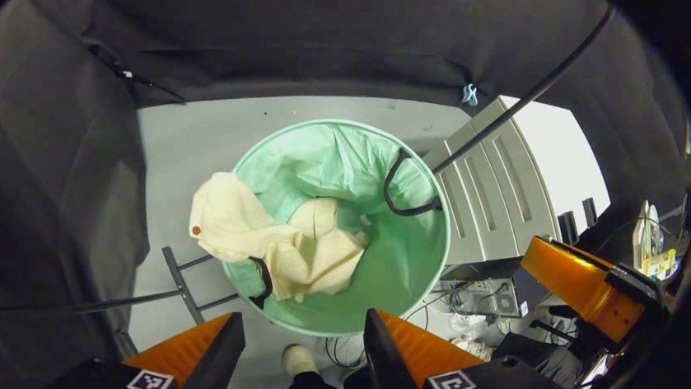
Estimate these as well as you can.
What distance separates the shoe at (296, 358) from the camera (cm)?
Around 64.4cm.

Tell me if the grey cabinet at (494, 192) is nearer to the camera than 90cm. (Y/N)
Y

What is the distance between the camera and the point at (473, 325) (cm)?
Roughly 94.6cm.

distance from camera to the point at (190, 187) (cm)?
It's 80.9cm away.

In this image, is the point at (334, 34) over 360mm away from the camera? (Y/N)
Y

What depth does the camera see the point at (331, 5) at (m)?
About 0.583m.

